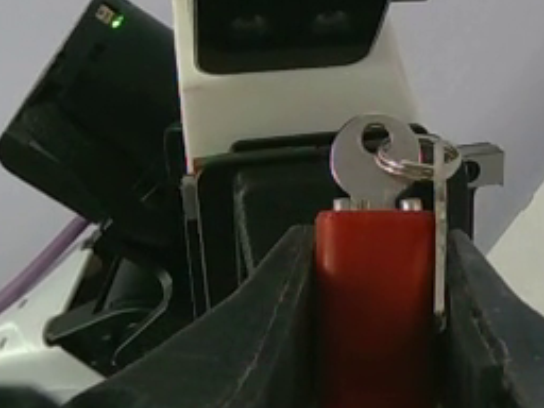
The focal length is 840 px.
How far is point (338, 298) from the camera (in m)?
0.117
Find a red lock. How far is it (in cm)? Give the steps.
Position in the image: (372, 253)
Edge pixels: (320, 319), (435, 317)
Size in pixels = √((435 − 320)² + (319 − 317)²) = 115 px
Real size ≈ 1.6 cm
Distance from the camera = focal length × real size / size in pixels = 840 × 1.6 / 115 = 11.7 cm
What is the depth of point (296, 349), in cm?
10.3
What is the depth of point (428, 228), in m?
0.120
